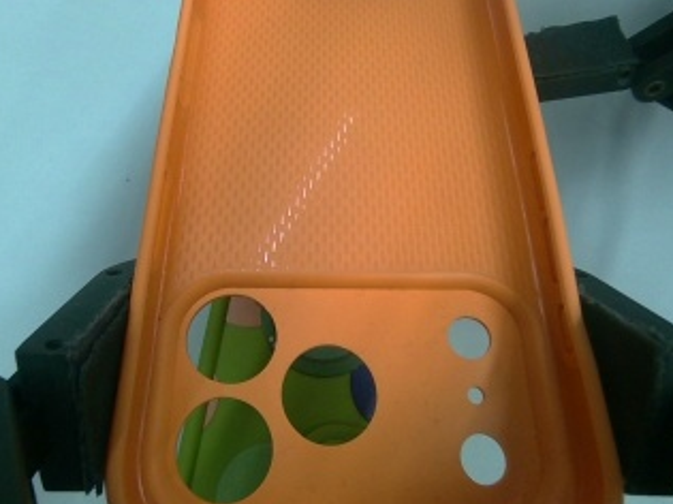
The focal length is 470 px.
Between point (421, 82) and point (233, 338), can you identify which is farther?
point (233, 338)

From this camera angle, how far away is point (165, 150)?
3.14 inches

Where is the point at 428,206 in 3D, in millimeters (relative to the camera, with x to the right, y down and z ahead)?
(16, -8, 84)

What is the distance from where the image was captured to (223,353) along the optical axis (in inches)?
5.80

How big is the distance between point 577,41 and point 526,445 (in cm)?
12.4

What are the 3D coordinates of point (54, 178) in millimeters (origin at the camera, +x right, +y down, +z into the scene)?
(-110, -29, 172)

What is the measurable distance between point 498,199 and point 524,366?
0.03 meters

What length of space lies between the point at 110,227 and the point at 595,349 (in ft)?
0.52

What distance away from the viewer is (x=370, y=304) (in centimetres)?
7.6

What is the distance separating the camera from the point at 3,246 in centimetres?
16.1

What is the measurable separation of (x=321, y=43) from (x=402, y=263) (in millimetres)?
52

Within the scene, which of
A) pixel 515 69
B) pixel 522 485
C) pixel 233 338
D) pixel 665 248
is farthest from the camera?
pixel 665 248

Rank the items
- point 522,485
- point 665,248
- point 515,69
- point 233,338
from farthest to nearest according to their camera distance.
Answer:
1. point 665,248
2. point 233,338
3. point 515,69
4. point 522,485

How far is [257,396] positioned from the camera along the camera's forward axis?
7.2 cm

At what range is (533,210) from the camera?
84mm

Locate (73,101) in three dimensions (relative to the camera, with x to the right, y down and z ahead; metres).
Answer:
(-0.110, -0.063, 0.184)

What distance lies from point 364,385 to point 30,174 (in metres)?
0.15

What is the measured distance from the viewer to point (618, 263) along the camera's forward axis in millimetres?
189

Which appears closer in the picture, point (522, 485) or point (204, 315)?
point (522, 485)

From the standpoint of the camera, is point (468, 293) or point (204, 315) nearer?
point (468, 293)

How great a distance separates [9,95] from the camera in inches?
7.14

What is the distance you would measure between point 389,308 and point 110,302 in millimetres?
44

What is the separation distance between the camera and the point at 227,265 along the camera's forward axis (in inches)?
3.04
